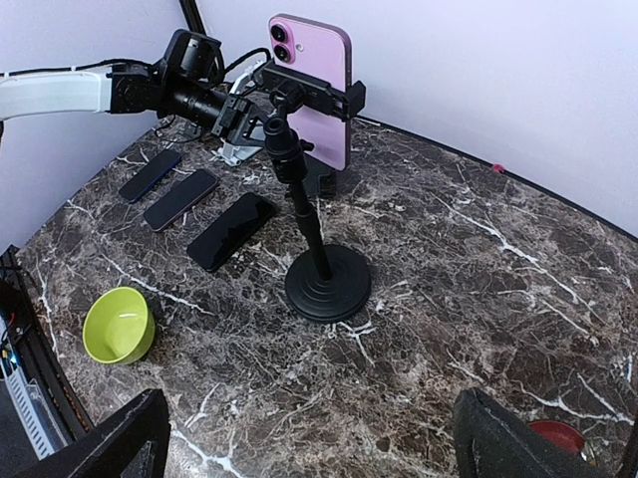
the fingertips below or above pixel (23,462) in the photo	above
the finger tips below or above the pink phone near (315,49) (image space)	below
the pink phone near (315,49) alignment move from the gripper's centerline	0.3 cm to the right; 11.6 cm up
